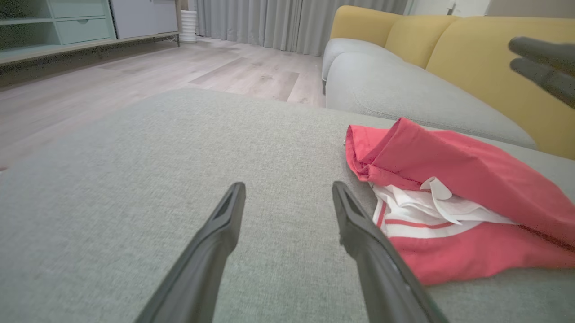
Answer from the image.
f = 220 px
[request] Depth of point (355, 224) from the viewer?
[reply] 80 mm.
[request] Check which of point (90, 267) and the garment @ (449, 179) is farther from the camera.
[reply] The garment @ (449, 179).
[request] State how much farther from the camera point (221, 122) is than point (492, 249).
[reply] 143 mm.
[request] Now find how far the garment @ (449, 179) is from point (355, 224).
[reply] 165 mm.
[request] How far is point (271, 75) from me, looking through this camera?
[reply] 2021 mm.
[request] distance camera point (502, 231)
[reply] 179 mm.
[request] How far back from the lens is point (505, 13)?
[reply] 1213 mm.
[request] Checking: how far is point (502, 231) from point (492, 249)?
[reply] 24 mm.
